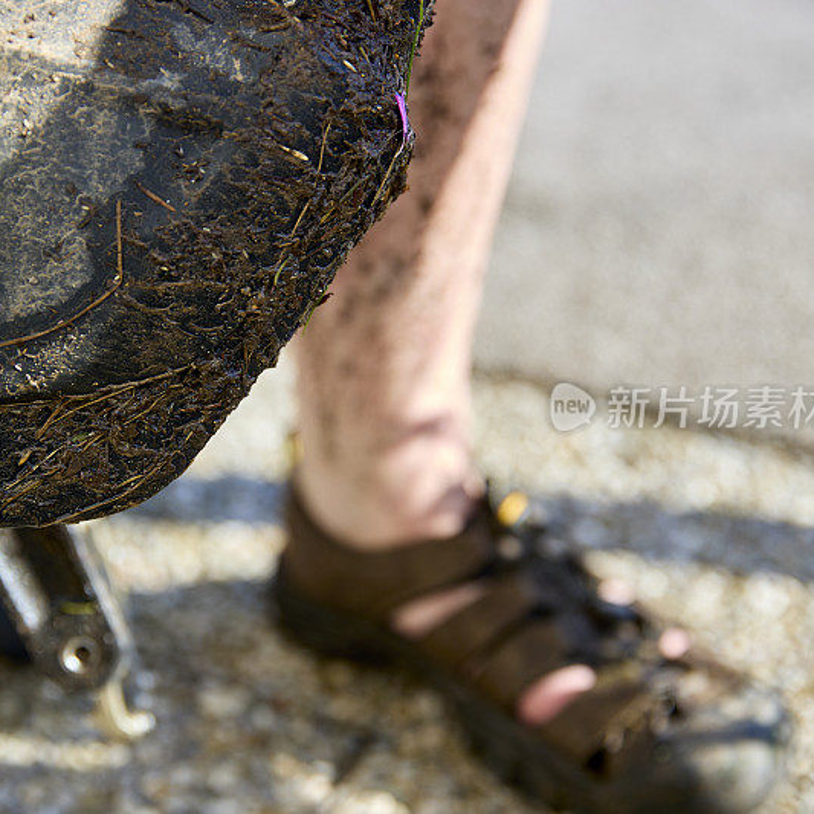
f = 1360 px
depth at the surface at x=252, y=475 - 85 cm
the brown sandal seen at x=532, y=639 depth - 63 cm
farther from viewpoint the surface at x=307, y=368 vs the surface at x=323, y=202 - the surface at x=307, y=368
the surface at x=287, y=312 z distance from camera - 44 cm
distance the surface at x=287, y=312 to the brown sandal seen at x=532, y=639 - 26 cm
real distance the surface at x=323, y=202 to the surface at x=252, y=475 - 43 cm
